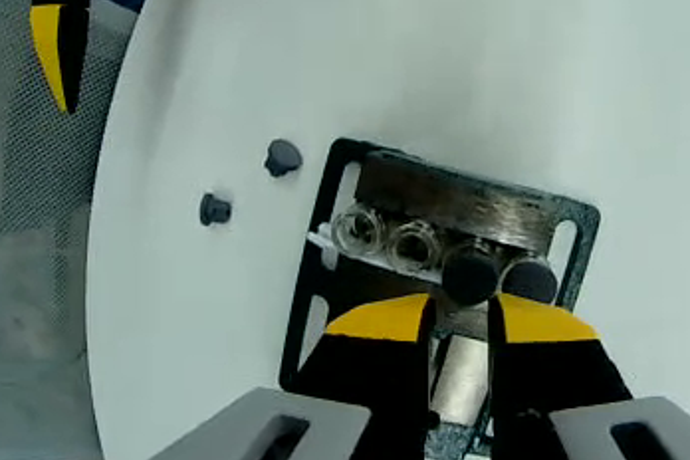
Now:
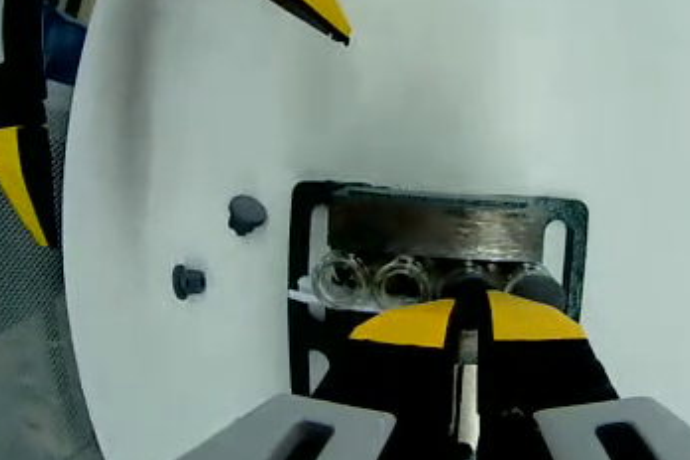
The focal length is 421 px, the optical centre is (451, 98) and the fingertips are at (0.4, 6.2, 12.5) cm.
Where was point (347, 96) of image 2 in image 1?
[392, 61]
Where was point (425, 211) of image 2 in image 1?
[449, 185]
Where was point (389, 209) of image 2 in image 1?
[417, 177]
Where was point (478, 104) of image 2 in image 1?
[516, 96]
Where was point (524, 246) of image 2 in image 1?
[532, 235]
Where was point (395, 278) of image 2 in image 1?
[408, 239]
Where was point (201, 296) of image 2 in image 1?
[224, 226]
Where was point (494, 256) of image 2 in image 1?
[503, 238]
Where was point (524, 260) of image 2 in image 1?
[529, 248]
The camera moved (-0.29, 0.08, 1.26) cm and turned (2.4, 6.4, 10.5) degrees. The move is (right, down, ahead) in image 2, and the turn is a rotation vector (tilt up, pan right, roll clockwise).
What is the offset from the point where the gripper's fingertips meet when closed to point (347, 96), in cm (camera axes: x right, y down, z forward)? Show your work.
Same point in image 1: (392, 61)
Lens distortion: small
With the camera's turn undone = (392, 61) rotated by (-2.4, -6.4, -10.5) degrees = (339, 94)
Shift in x = 339 − 347 = -8 px, too small to triangulate
Depth ≈ 19.9 cm
Right of the camera = (x − centre x) × depth / focal length = (347 − 451) × 19.9 / 421 = -4.9 cm
Down from the camera = (y − centre y) × depth / focal length = (96 − 98) × 19.9 / 421 = -0.1 cm
Offset = (right, down, depth) − fingertips = (-4.9, -0.1, 19.9) − (0.4, 6.2, 12.5) = (-5.3, -6.3, 7.4) cm
Between the fingers? no
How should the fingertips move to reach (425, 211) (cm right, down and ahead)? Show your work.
Same point in image 1: (449, 185)
Lens distortion: small
With the camera's turn undone = (449, 185) rotated by (-2.4, -6.4, -10.5) degrees = (420, 207)
Shift in x = 420 − 425 = -5 px, too small to triangulate
Depth ≈ 14.7 cm
Right of the camera = (x − centre x) × depth / focal length = (425 − 451) × 14.7 / 421 = -0.9 cm
Down from the camera = (y − centre y) × depth / focal length = (211 − 98) × 14.7 / 421 = 3.9 cm
Offset = (right, down, depth) − fingertips = (-0.9, 3.9, 14.7) − (0.4, 6.2, 12.5) = (-1.3, -2.3, 2.2) cm
Between the fingers? no
